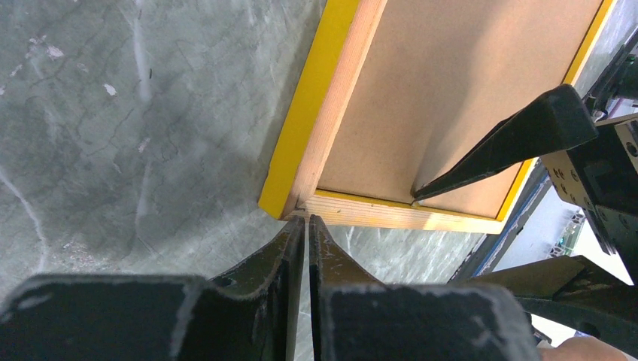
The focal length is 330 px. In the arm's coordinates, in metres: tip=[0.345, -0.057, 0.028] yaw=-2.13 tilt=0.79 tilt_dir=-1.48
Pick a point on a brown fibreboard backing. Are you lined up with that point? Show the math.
Brown fibreboard backing: at (466, 58)
Spot straight below the gripper: (278, 201)
Gap right in the picture ≈ 0.134 m
Gap up in the picture ≈ 0.064 m
Picture right, in the arm's axes = (cos(yaw), sin(yaw)) = (cos(-2.13), sin(-2.13)) = (-0.531, -0.848)
Picture up, in the arm's axes = (-sin(yaw), cos(yaw)) = (0.848, -0.531)
Move = gap right · picture right + gap up · picture up = 0.134 · (-0.531, -0.848) + 0.064 · (0.848, -0.531) = (-0.017, -0.148) m
New position = tip + move = (0.345, -0.057) + (-0.017, -0.148) = (0.328, -0.205) m
Length of the move = √((-0.017)² + (-0.148)²) = 0.149 m
Lined up (within 0.02 m)? 0.149 ≥ 0.02, so no
